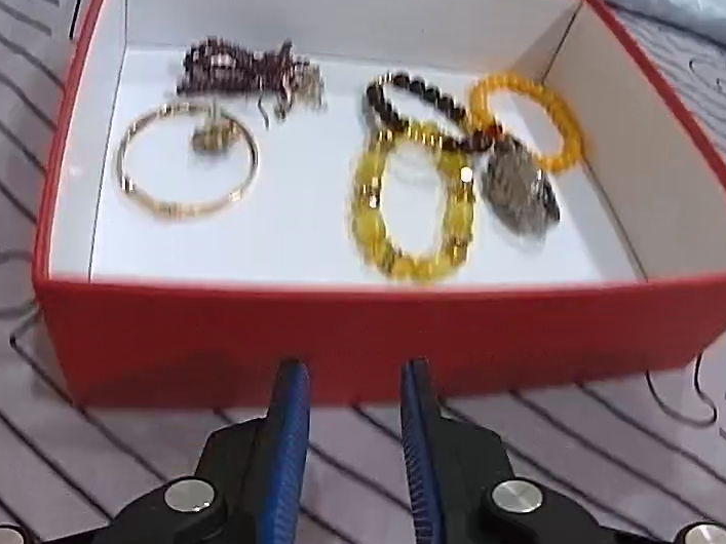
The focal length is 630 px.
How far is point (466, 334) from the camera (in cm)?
16.0
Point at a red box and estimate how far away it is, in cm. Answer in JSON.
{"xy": [657, 255], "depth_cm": 24.9}
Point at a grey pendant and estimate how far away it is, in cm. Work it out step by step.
Pixel: (520, 195)
Edge pixels: (493, 208), (544, 171)
Span in the image = sqrt((544 - 493)^2 + (208 - 171)^2) = 63 px
Physical span: about 2.7 cm
Distance from the camera = focal length * physical span / span in the image = 630 * 2.7 / 63 = 27.0 cm
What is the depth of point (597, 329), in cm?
17.5
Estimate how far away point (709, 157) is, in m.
0.222
